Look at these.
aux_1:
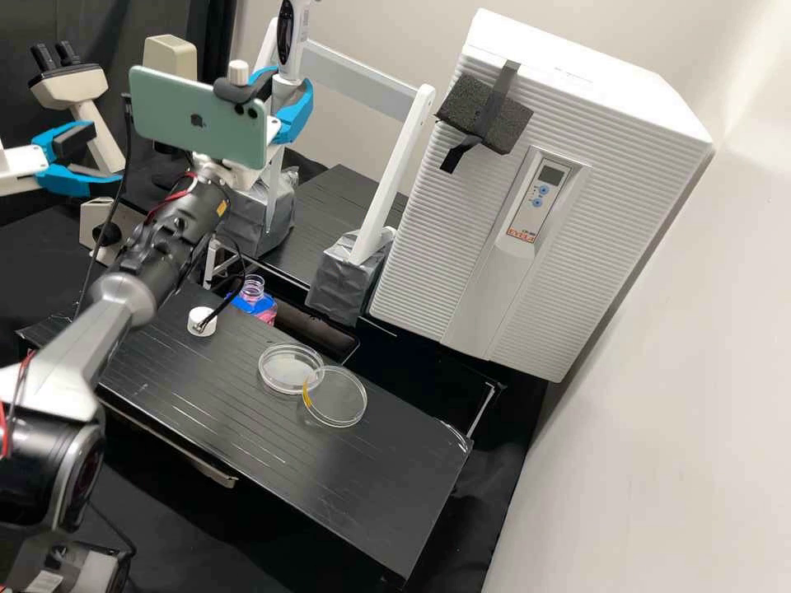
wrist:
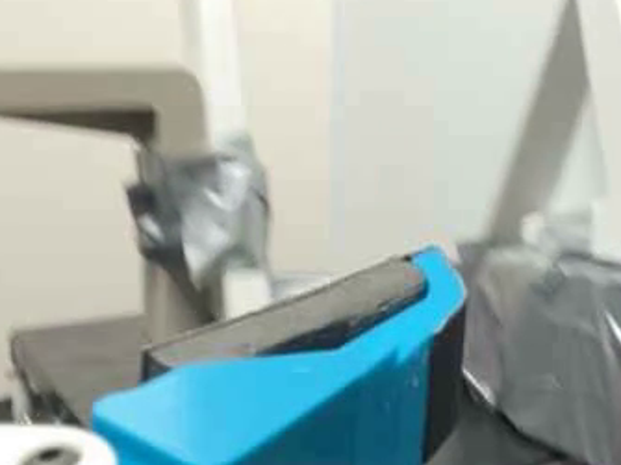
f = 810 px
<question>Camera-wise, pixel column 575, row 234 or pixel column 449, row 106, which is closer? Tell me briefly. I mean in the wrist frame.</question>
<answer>pixel column 575, row 234</answer>
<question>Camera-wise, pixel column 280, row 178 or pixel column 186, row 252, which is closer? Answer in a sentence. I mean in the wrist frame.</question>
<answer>The closer one is pixel column 186, row 252.</answer>
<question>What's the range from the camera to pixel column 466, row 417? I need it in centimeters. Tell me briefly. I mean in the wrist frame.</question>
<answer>Approximately 57.1 cm.</answer>
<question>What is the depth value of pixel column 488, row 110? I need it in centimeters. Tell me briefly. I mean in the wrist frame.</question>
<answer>Estimated at 61.8 cm.</answer>
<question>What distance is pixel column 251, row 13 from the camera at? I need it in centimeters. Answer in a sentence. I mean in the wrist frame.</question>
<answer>That's 111.3 cm.</answer>
